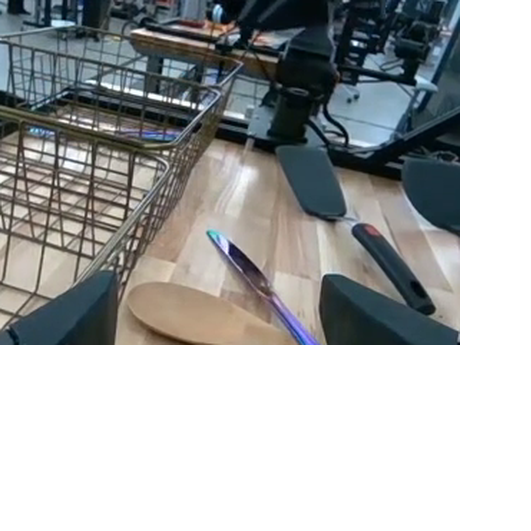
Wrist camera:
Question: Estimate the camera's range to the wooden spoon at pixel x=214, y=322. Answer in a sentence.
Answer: The camera is 35.4 centimeters from the wooden spoon at pixel x=214, y=322.

